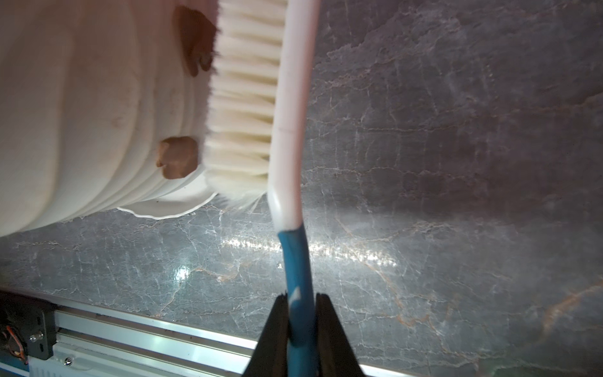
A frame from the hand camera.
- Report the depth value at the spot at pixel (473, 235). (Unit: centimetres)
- The depth is 17.2 cm.
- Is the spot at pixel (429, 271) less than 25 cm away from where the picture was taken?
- yep
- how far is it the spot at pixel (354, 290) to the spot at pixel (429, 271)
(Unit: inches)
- ~2.5 in
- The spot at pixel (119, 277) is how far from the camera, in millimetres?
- Approximately 255 mm.
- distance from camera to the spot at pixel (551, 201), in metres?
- It's roughly 0.159 m from the lens.
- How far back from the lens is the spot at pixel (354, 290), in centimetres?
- It's about 19.7 cm away.
